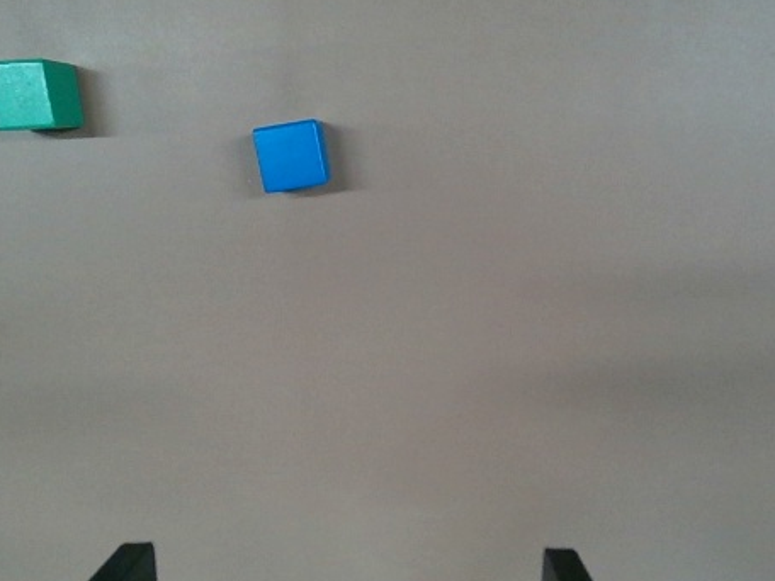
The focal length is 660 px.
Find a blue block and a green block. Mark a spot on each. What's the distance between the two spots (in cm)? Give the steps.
Blue block: pixel (291, 155), depth ≈ 50.8 cm
Green block: pixel (31, 92), depth ≈ 49.3 cm
Gap in the image plane ≈ 20.0 cm
Depth gap = 50.8 − 49.3 = 1.5 cm
Total distance = √(gap in the image plane² + depth gap²) = √(20.0² + 1.5²) = 20.1 cm
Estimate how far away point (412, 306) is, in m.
0.592
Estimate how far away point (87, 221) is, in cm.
57.0
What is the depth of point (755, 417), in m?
0.621
